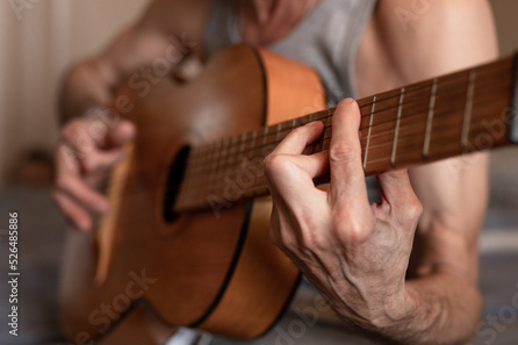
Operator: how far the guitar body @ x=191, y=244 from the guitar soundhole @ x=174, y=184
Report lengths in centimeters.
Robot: Roughly 10.7cm.
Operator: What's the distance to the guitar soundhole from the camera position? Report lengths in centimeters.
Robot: About 102.1cm.
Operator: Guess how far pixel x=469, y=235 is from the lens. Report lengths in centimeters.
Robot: Approximately 94.6cm.
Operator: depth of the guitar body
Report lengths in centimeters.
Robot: About 93.5cm from the camera.
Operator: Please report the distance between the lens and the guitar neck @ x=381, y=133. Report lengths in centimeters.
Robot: 72.7cm.
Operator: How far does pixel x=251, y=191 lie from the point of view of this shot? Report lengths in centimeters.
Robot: Roughly 83.5cm.
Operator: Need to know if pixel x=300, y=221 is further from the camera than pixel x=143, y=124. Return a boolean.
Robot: False
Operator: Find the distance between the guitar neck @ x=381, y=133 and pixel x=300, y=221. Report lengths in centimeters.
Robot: Roughly 9.5cm.
